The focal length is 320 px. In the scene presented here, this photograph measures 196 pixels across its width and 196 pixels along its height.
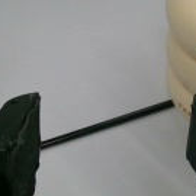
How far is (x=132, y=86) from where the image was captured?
0.261 m

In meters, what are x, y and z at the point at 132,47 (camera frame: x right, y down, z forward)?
(0.031, -0.046, 0.287)

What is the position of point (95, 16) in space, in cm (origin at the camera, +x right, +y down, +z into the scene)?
(-0.3, -8.3, 32.3)

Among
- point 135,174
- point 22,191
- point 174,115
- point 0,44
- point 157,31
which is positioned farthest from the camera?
point 0,44

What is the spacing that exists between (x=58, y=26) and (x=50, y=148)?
0.140m

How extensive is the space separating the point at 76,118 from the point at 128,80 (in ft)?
0.178

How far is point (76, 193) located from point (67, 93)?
0.290ft

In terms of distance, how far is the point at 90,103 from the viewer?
259mm

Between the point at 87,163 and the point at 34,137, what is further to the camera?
the point at 87,163

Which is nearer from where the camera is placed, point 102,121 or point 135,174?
point 135,174

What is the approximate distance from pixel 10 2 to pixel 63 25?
3.56 inches

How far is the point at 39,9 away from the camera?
349 millimetres

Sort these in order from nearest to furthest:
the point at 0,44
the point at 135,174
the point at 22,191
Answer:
1. the point at 22,191
2. the point at 135,174
3. the point at 0,44

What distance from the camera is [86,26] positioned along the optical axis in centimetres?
31.6

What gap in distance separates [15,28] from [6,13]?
0.032 m

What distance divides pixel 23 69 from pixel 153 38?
124 mm

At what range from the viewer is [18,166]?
74 mm

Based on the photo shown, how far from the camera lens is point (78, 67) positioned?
11.22 inches

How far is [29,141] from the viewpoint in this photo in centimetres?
8.4

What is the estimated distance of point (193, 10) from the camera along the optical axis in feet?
0.522

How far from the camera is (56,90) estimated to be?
274 millimetres

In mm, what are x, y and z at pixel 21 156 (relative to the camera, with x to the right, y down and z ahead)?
(-19, 14, 77)

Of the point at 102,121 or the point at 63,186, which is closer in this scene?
the point at 63,186
